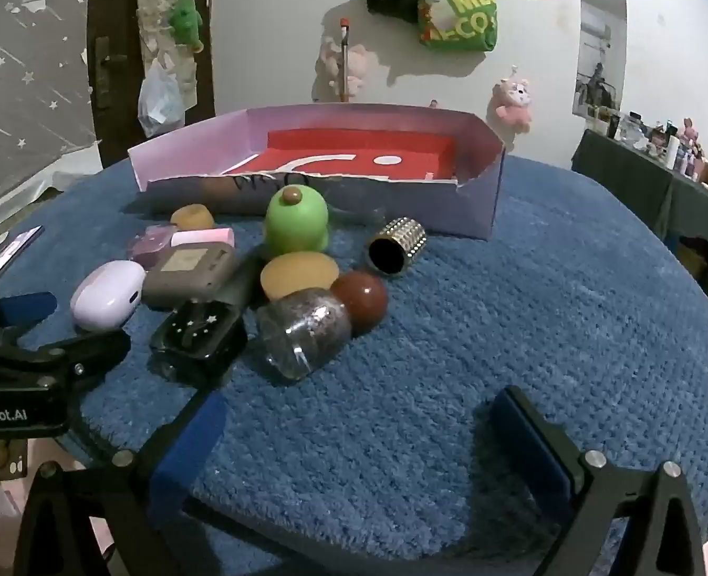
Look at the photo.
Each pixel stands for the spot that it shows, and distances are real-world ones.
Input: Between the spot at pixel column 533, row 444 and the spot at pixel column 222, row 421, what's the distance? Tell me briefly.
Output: Approximately 9.7 centimeters.
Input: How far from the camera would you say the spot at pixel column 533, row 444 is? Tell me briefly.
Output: 7.2 centimeters from the camera.
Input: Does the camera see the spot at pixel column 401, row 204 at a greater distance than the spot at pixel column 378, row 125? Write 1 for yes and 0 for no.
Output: 0
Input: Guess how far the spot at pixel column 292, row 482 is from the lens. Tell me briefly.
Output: 8.2 centimeters.
